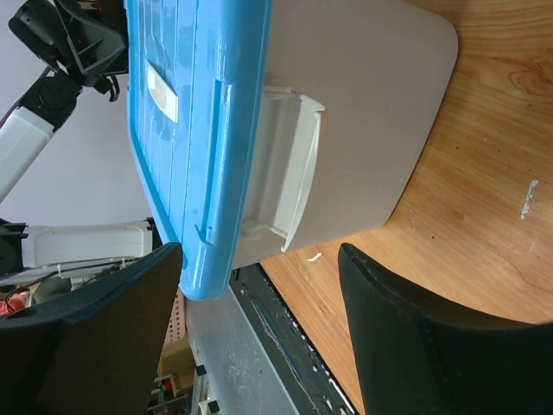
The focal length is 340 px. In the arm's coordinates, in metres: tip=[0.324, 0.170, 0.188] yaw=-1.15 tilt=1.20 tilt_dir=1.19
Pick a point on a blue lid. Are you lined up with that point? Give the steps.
Blue lid: at (204, 47)
Going straight down, the gripper lands at: (482, 217)
Gap right in the image ≈ -0.048 m
Gap up in the image ≈ 0.097 m
Image right, in the arm's axes = (cos(yaw), sin(yaw)) = (cos(-1.15), sin(-1.15)) = (0.408, -0.913)
Image up, in the arm's axes = (-sin(yaw), cos(yaw)) = (0.913, 0.408)
Move = gap right * image right + gap up * image up = -0.048 * (0.408, -0.913) + 0.097 * (0.913, 0.408) = (0.069, 0.083) m
New position = tip + move = (0.324, 0.170) + (0.069, 0.083) = (0.393, 0.253) m
Distance to move = sqrt(0.069^2 + 0.083^2) = 0.108 m
Lined up (within 0.02 m)? 0.108 >= 0.02, so no
